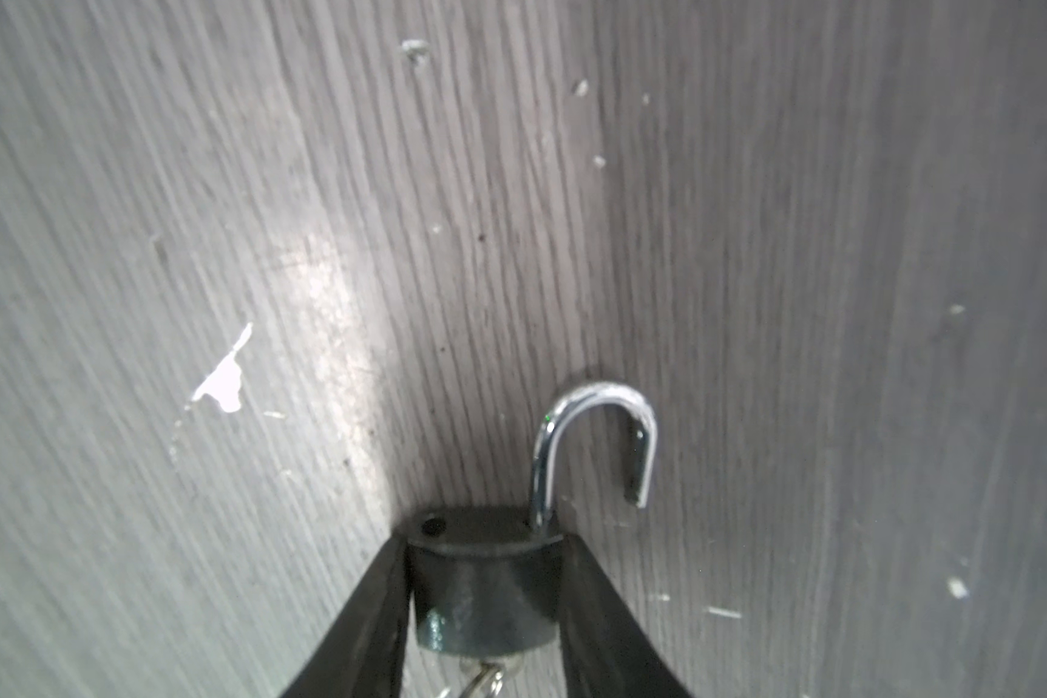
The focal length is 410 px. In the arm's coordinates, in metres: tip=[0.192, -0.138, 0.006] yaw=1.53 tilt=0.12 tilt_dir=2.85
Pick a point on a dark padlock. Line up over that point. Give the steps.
Dark padlock: at (484, 603)
Spot straight below the gripper: (476, 562)
Error right in the picture ≈ 0.001 m
Error up in the picture ≈ 0.003 m
Picture right, in the arm's axes = (cos(yaw), sin(yaw)) = (cos(1.53), sin(1.53)) = (0.041, 0.999)
Picture up, in the arm's axes = (-sin(yaw), cos(yaw)) = (-0.999, 0.041)
Move = error right × picture right + error up × picture up = 0.001 × (0.041, 0.999) + 0.003 × (-0.999, 0.041) = (-0.003, 0.001) m
New position = tip + move = (0.192, -0.138) + (-0.003, 0.001) = (0.189, -0.137) m
Length of the move = √((-0.003)² + 0.001²) = 0.003 m
Lined up before the move (within 0.02 m)? 0.003 < 0.02, so yes
